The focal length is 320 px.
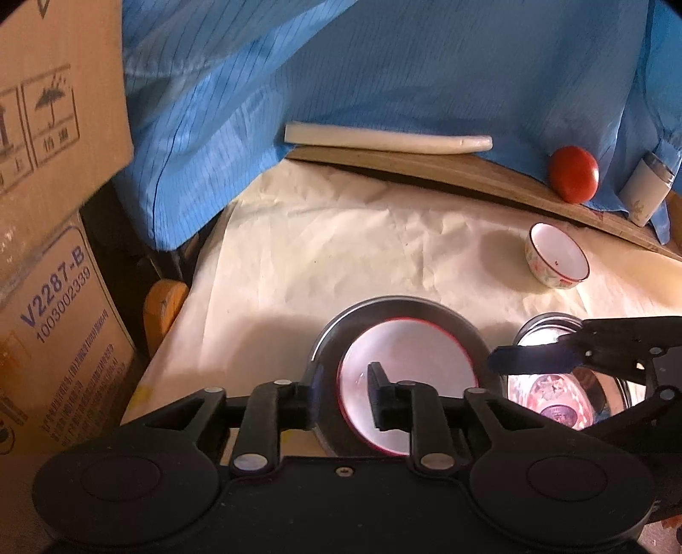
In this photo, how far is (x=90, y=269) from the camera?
13.1cm

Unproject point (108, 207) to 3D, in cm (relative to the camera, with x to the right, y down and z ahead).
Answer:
(-22.4, -8.2, 23.5)

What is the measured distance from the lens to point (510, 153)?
32.4 cm

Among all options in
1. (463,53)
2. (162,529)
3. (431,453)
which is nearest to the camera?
(162,529)

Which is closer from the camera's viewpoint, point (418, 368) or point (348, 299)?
point (418, 368)

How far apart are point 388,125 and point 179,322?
27.6cm

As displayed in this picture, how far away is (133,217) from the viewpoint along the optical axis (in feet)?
0.522

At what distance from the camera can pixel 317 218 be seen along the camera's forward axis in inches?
11.73

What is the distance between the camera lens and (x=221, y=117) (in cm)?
15.8

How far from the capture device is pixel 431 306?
19.6 cm

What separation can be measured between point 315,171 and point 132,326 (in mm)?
230

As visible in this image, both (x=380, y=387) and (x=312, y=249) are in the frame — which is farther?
(x=312, y=249)

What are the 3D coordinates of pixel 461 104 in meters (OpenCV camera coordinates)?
(0.133, -0.211, 0.293)

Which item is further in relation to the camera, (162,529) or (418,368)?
(418,368)

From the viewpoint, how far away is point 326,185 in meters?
0.326

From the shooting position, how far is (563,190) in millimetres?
295

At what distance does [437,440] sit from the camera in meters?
0.067

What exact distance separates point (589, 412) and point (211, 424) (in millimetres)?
298

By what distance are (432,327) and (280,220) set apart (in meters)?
0.169

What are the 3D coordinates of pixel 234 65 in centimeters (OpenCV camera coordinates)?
(-5.8, -12.1, 13.0)

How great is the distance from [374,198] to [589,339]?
262 millimetres

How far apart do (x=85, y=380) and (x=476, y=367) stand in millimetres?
232

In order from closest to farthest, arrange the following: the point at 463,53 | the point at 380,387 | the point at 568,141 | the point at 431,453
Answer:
1. the point at 431,453
2. the point at 380,387
3. the point at 463,53
4. the point at 568,141
